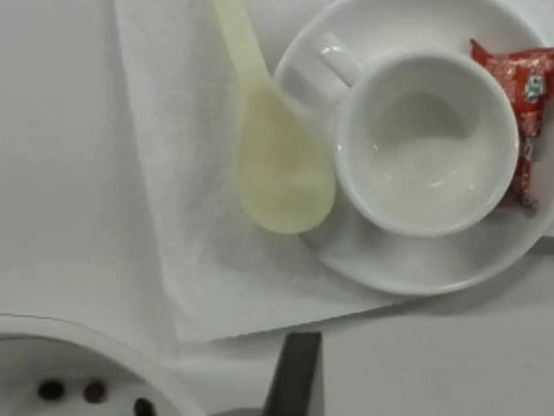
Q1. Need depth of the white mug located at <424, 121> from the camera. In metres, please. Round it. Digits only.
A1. 0.31

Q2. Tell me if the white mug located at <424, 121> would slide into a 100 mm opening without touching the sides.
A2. yep

